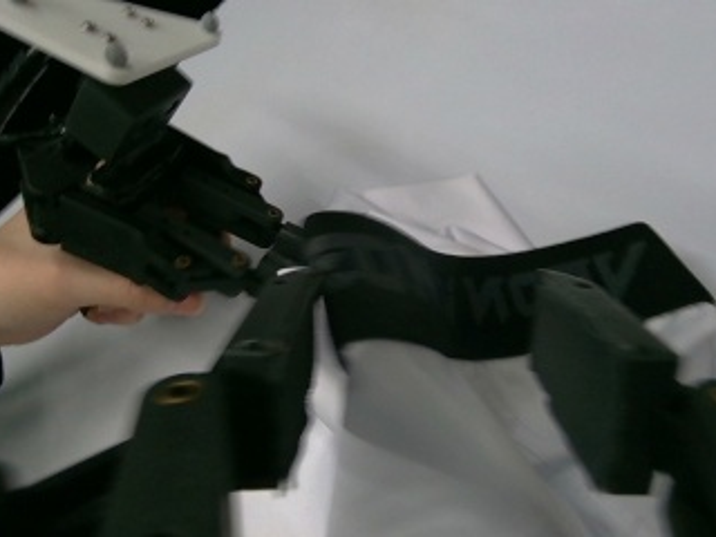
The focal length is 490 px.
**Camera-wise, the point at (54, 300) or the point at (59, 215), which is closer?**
The point at (59, 215).

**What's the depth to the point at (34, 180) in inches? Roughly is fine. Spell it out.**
Seven inches.

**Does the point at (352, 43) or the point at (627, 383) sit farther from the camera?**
The point at (352, 43).

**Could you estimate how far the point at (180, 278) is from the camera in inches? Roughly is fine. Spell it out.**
Eight inches.

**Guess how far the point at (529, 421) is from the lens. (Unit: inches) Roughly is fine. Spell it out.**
Seven inches.

